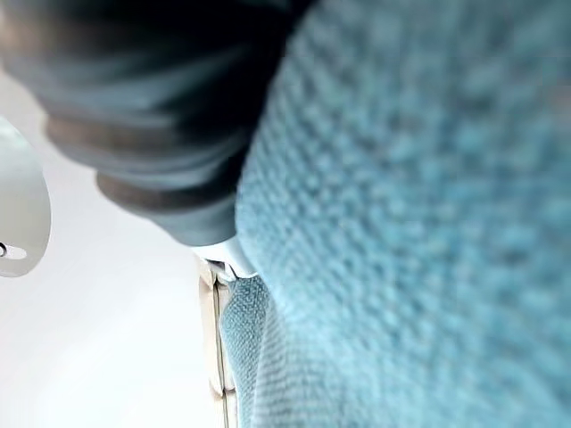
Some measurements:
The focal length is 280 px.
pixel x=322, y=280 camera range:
7 centimetres.
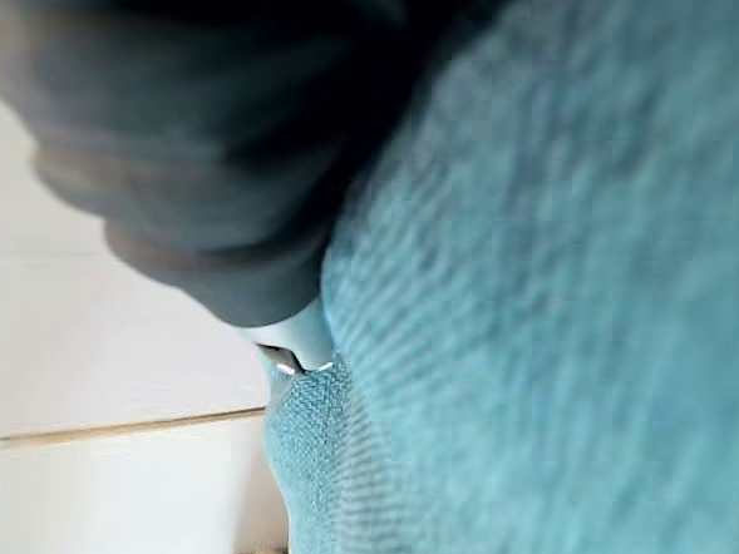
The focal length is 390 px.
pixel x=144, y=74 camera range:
5 centimetres.
